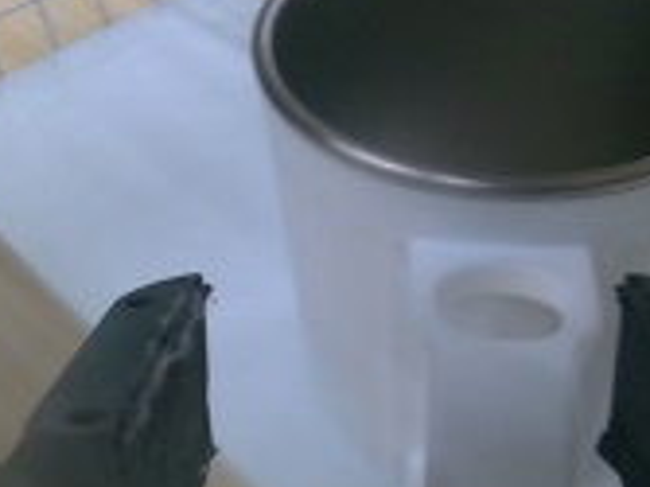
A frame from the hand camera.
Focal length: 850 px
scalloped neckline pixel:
Not in this picture
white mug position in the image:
(507, 212)
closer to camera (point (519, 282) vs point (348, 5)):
Point (519, 282)
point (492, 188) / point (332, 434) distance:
107 millimeters
